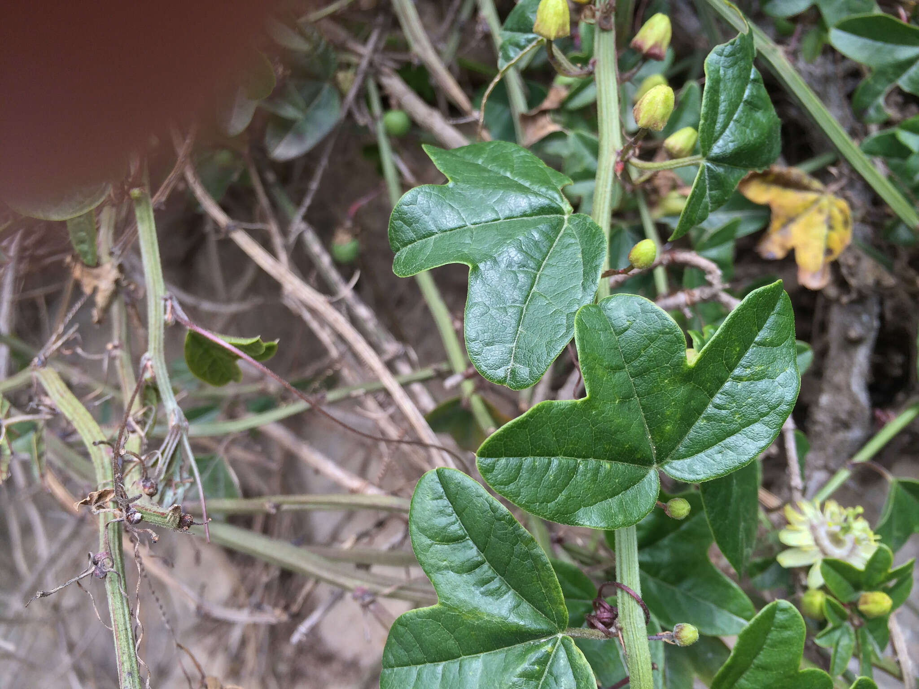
How far away does the vine stem near (425, 275) sit from the point where this was shot in millimetres? Roughly is fine. Around 250 millimetres.
Tell me the distance from the camera to the glossy green leaf near (649, 412). Answer in millimetres. Roughly is fine. That's 155 millimetres.
What's the camera depth reading for point (487, 251) in millimetres? Roughly is fine. Close to 165 millimetres.
